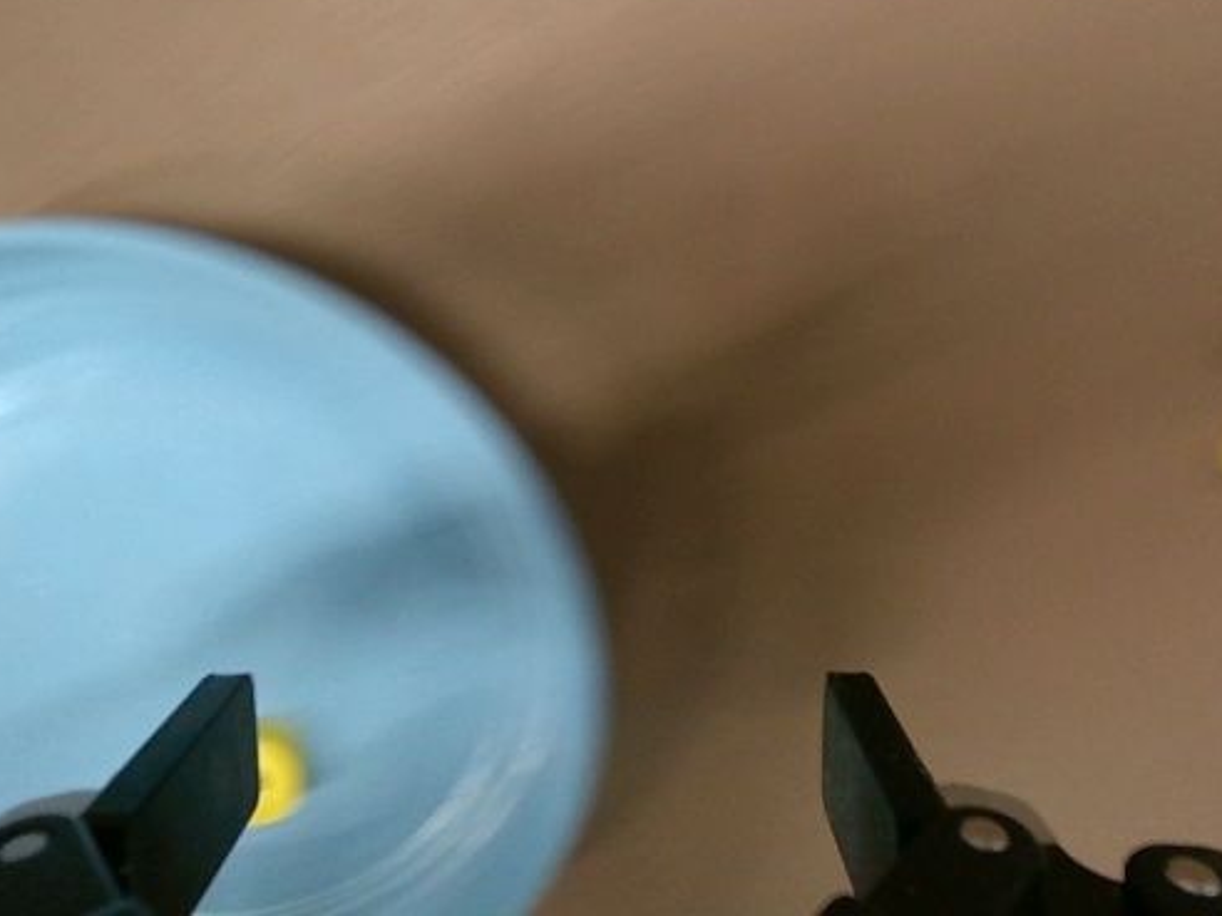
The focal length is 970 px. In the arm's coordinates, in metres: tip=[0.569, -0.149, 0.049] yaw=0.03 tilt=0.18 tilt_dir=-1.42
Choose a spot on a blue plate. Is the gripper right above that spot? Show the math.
Blue plate: pixel (117, 462)
Going straight down, the gripper lands at: (549, 598)
Offset right in the image ≈ -0.091 m
Offset up in the image ≈ 0.024 m
Image right, in the arm's axes = (cos(yaw), sin(yaw)) = (cos(0.03), sin(0.03)) = (1.000, 0.030)
Image up, in the arm's axes = (-sin(yaw), cos(yaw)) = (-0.030, 1.000)
Move = offset right · image right + offset up · image up = -0.091 · (1.000, 0.030) + 0.024 · (-0.030, 1.000) = (-0.092, 0.021) m
New position = tip + move = (0.569, -0.149) + (-0.092, 0.021) = (0.477, -0.128) m
Distance to move = √((-0.092)² + 0.021²) = 0.094 m
Lined up (within 0.02 m)? 0.094 ≥ 0.02, so no
